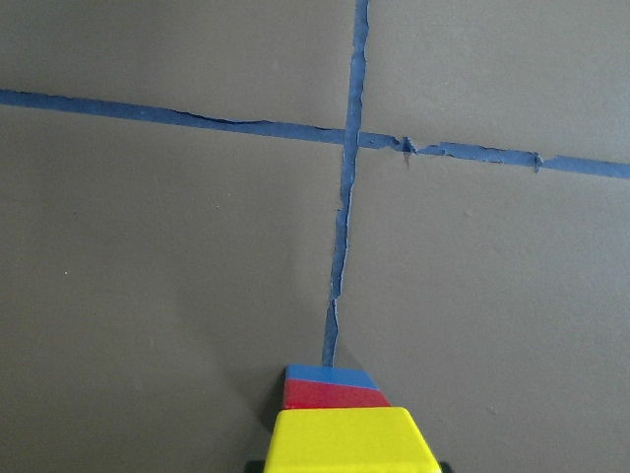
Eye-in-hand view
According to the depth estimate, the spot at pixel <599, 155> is 30.8 cm from the camera.
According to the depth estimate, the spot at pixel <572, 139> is 30.7 cm from the camera.
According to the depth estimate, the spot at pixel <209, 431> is 27.9 cm from the camera.
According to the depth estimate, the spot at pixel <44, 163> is 28.4 cm from the camera.
